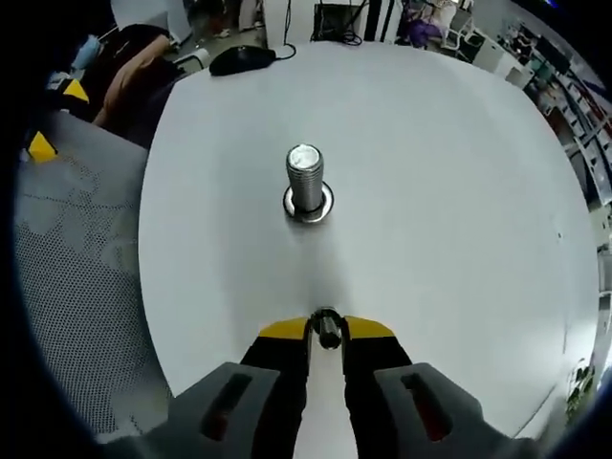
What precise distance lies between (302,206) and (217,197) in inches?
3.49

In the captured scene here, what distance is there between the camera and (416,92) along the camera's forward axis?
223mm

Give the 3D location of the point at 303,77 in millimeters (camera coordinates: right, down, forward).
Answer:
(-22, -211, 221)

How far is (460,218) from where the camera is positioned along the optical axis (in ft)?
0.551

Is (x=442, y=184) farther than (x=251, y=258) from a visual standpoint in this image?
Yes

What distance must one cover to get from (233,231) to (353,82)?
0.243 m

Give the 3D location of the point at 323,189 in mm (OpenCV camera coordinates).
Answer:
(3, -29, 145)

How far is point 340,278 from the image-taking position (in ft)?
0.496

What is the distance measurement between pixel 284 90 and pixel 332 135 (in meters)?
0.104

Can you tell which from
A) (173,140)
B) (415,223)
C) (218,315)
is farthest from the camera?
(173,140)

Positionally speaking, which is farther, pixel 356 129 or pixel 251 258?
pixel 356 129

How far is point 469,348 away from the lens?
0.131m

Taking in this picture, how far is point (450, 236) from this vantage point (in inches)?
6.39

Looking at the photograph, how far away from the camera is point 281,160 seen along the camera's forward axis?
179 millimetres

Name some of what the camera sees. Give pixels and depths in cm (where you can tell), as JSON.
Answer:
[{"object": "mouse", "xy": [242, 58]}, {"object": "stud", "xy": [306, 180], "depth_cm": 10.6}, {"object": "small dark washer", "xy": [328, 329]}, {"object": "round base flange", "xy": [307, 205], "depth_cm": 13.7}]

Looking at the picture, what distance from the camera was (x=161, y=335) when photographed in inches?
5.08

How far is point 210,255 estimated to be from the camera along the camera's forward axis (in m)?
0.153

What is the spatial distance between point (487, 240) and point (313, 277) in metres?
0.188
